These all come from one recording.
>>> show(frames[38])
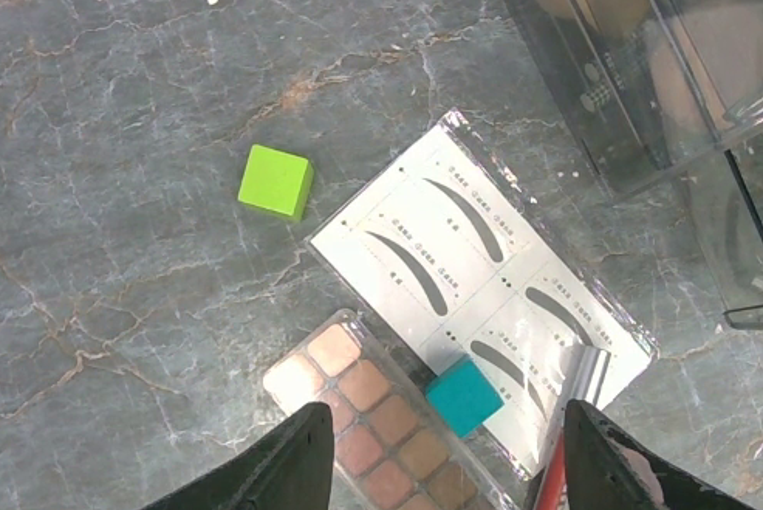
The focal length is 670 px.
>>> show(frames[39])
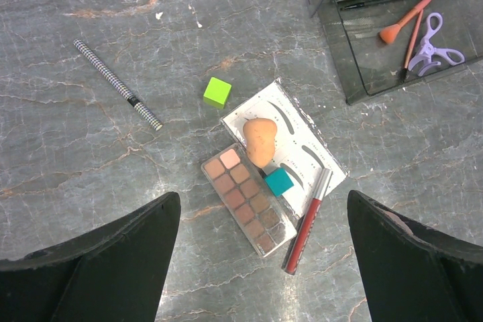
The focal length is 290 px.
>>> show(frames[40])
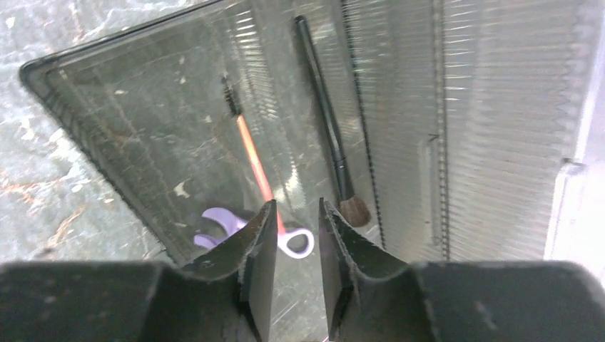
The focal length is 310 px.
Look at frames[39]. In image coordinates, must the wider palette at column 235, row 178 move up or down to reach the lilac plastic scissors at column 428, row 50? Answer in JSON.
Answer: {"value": "up"}
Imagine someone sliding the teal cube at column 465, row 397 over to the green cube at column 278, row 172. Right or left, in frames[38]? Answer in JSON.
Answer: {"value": "left"}
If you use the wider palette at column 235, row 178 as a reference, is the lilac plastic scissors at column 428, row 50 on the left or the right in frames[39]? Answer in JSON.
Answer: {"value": "right"}
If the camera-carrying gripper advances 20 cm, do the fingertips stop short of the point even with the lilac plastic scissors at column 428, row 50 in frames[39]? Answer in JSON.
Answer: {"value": true}
